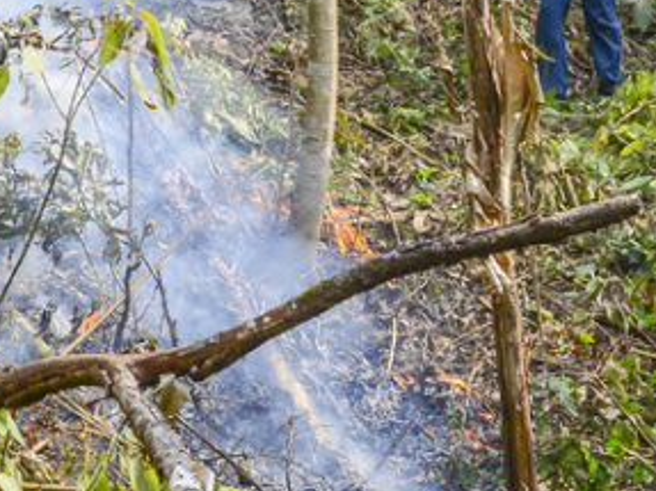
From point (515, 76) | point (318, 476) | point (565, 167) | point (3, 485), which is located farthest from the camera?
point (565, 167)

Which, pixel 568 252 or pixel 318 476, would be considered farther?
pixel 568 252

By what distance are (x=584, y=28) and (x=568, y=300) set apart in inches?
122

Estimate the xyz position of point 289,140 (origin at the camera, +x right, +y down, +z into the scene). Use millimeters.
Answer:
(-200, -553, 6898)

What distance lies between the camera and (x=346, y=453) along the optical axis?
563 centimetres

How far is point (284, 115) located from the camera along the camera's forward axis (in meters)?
7.51

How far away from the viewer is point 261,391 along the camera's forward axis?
18.8 feet

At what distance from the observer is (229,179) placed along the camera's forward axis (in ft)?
22.8

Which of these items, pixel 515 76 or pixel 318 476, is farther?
pixel 318 476

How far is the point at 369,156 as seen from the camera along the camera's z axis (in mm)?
7429

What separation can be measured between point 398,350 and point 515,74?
2.35 metres

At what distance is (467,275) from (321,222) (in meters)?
0.77

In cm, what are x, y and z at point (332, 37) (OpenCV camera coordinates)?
(2, -91, 573)

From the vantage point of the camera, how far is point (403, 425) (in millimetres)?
5842

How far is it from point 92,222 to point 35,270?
1.64 ft

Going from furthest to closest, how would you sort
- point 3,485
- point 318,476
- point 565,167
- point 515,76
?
1. point 565,167
2. point 318,476
3. point 515,76
4. point 3,485

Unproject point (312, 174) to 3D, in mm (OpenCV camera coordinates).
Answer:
(-71, -327, 6053)

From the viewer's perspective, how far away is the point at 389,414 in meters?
5.92

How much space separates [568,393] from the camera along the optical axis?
218 inches

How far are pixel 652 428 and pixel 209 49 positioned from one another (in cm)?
361

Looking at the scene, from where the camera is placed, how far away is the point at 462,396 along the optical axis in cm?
602

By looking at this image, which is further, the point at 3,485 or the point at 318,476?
the point at 318,476

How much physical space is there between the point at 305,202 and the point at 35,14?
2.32 meters
